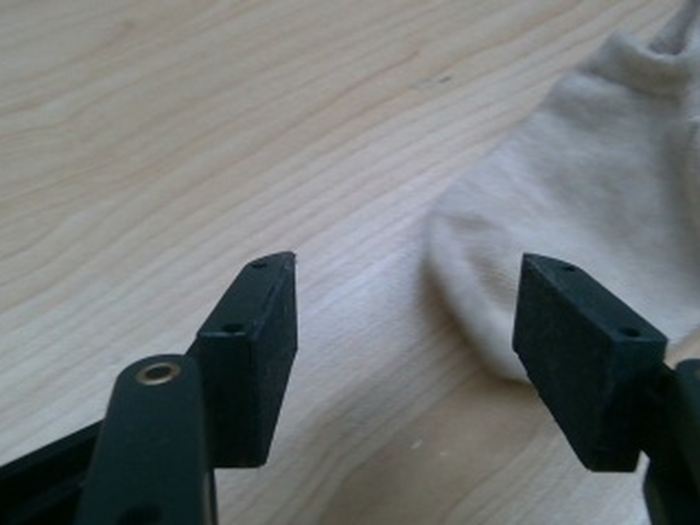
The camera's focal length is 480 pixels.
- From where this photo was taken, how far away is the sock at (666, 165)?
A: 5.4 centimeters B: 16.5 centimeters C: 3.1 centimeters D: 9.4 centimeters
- B: 16.5 centimeters
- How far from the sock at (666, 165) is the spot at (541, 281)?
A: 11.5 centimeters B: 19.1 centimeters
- A: 11.5 centimeters
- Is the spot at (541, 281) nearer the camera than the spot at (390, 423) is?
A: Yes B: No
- A: Yes
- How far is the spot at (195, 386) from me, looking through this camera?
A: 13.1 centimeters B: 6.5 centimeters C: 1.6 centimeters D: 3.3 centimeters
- B: 6.5 centimeters
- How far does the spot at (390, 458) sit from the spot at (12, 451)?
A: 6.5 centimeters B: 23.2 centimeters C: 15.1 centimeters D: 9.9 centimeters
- D: 9.9 centimeters
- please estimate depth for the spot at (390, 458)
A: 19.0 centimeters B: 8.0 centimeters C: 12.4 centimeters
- C: 12.4 centimeters
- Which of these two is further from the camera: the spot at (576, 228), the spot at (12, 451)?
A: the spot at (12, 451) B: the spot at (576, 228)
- B: the spot at (576, 228)
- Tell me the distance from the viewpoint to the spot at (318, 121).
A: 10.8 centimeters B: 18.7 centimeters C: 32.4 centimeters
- B: 18.7 centimeters
